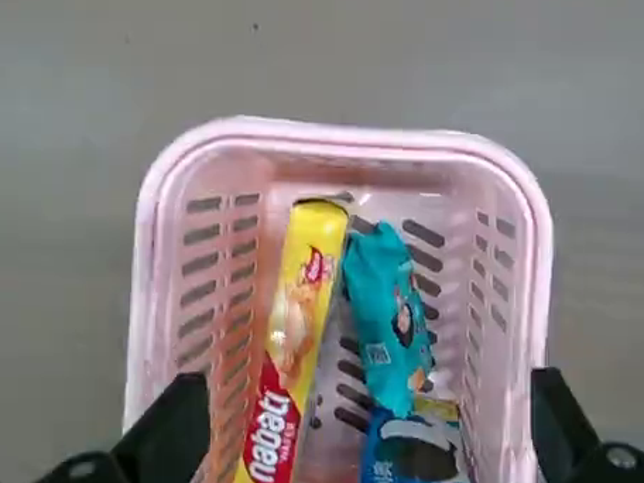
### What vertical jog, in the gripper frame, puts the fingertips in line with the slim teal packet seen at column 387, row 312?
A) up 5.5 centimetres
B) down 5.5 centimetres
B) down 5.5 centimetres

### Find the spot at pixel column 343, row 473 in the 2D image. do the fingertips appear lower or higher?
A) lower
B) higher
B) higher

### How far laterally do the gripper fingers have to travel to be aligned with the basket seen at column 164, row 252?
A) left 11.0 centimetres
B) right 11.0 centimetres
A) left 11.0 centimetres

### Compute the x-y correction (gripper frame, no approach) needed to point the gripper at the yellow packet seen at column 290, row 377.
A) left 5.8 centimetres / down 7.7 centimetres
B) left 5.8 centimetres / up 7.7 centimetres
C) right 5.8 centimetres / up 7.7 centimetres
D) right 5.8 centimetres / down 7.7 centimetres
A) left 5.8 centimetres / down 7.7 centimetres

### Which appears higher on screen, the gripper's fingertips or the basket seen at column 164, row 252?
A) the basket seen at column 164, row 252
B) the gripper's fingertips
A) the basket seen at column 164, row 252

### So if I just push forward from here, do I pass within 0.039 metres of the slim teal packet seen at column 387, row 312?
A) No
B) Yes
A) No

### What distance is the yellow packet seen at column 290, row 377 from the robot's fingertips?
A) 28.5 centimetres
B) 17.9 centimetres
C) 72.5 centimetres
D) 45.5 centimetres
B) 17.9 centimetres

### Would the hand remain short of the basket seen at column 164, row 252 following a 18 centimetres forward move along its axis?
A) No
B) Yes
A) No

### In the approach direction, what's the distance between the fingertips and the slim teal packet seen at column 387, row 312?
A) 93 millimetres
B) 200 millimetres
B) 200 millimetres

